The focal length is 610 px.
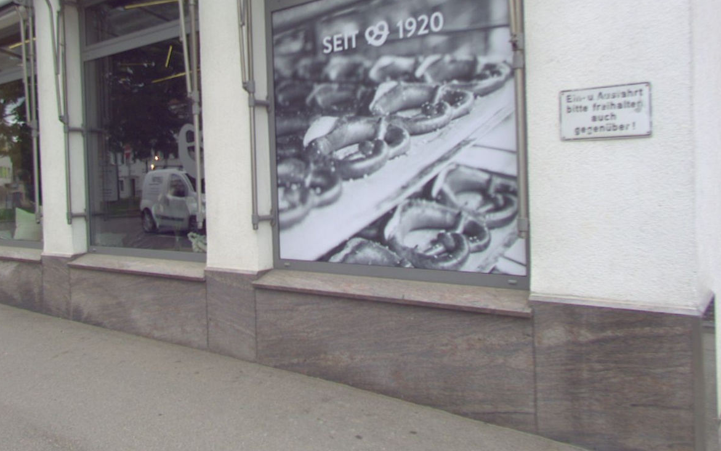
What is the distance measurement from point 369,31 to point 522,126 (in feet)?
4.01

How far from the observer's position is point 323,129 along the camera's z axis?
408 cm

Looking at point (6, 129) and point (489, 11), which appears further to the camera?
point (6, 129)

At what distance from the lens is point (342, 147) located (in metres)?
4.02

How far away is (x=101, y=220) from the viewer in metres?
5.68

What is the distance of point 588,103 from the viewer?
312 centimetres

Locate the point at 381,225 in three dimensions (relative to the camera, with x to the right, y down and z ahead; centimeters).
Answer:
(13, 0, 392)

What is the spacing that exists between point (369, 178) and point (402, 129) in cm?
37

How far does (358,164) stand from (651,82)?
5.55ft

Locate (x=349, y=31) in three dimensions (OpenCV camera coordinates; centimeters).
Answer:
(-7, -122, 392)

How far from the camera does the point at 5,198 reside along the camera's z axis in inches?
257

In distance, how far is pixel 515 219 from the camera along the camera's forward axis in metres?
3.48

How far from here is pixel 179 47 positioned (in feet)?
14.1

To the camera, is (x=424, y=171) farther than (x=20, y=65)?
No

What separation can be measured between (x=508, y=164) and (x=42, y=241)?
15.0ft

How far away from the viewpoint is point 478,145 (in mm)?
3575

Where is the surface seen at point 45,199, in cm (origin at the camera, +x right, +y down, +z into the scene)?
(-309, -23, 568)

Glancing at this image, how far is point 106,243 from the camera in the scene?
18.4 feet

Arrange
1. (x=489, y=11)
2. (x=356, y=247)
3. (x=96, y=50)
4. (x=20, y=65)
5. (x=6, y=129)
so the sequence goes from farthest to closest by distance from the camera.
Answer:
(x=6, y=129), (x=20, y=65), (x=96, y=50), (x=356, y=247), (x=489, y=11)

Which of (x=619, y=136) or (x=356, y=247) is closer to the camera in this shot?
(x=619, y=136)

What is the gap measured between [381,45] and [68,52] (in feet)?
11.1

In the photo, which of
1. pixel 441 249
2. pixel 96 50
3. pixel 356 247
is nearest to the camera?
pixel 441 249

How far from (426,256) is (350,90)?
1127 mm
